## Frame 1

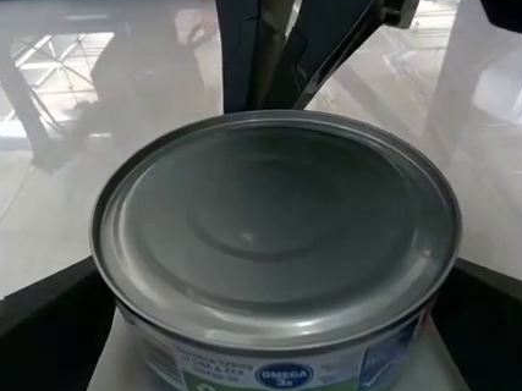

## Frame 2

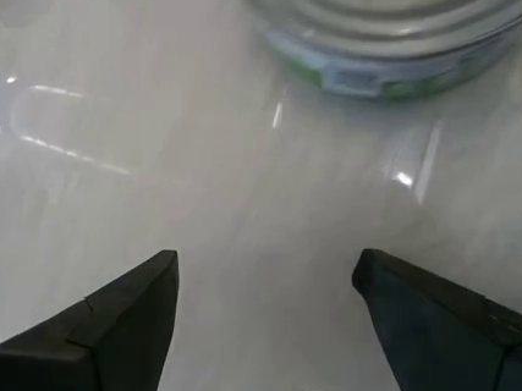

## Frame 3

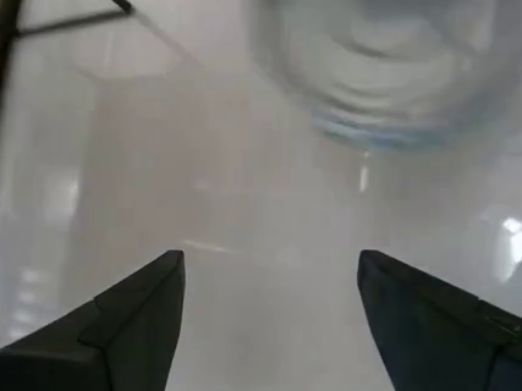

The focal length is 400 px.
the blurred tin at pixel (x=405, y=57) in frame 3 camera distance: 10.7 in
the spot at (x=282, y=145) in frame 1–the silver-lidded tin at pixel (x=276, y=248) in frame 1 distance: 1.3 in
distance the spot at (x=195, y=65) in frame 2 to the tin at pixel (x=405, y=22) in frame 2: 2.5 in
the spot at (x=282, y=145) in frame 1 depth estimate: 4.3 in
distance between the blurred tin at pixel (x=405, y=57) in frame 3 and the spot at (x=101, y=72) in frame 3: 11.5 in
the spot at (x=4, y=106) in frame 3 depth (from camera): 18.3 in
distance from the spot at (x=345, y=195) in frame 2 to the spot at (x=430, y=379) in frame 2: 2.0 in
